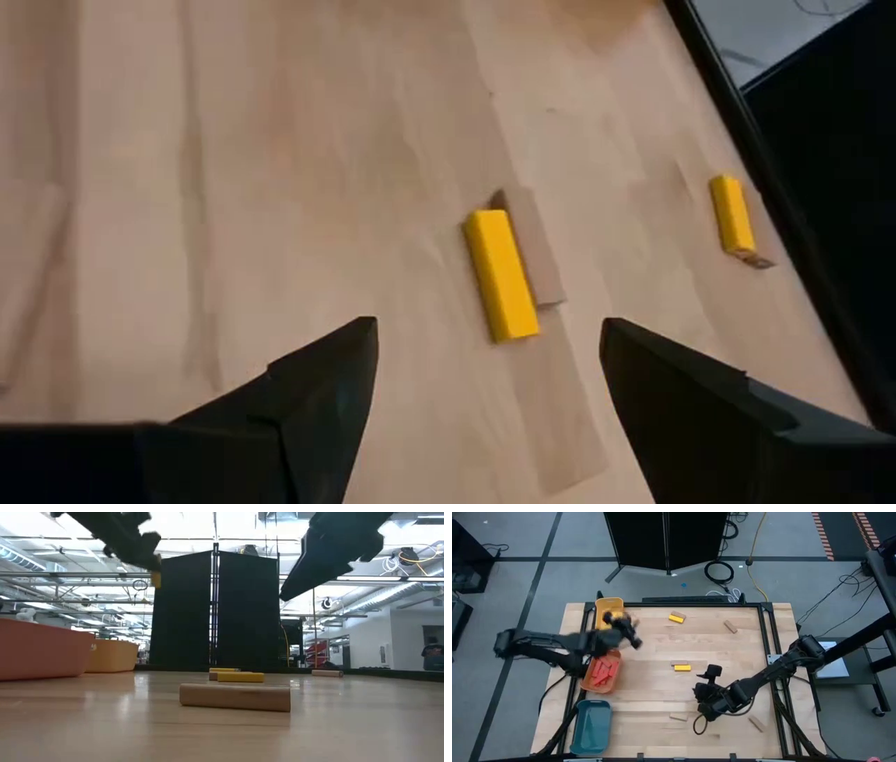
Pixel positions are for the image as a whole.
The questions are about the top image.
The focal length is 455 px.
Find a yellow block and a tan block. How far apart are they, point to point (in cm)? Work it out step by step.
Yellow block: at (500, 274), depth ≈ 25.2 cm
Tan block: at (533, 266), depth ≈ 26.6 cm
Gap in the image plane ≈ 2.2 cm
Depth gap = 26.6 − 25.2 = 1.4 cm
Straight-line distance = √(gap in the image plane² + depth gap²) = √(2.2² + 1.4²) = 2.6 cm
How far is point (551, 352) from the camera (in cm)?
26.6
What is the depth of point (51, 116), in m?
0.195
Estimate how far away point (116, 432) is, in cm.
3.5
